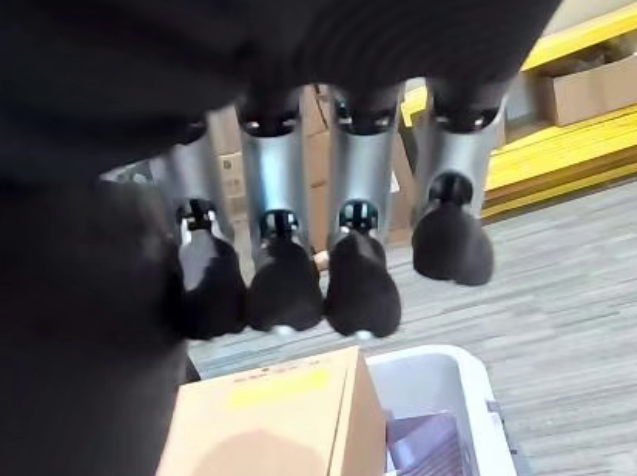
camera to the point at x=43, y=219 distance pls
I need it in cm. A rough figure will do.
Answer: Around 7 centimeters.
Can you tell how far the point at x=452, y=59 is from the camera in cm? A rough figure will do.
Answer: Around 9 centimeters.
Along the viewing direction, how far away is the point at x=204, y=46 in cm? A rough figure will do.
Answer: Around 6 centimeters.
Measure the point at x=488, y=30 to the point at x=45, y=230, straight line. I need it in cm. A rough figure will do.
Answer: Around 7 centimeters.
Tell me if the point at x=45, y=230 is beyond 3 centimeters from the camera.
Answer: Yes.
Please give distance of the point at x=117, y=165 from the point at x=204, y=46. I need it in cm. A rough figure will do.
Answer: Around 2 centimeters.
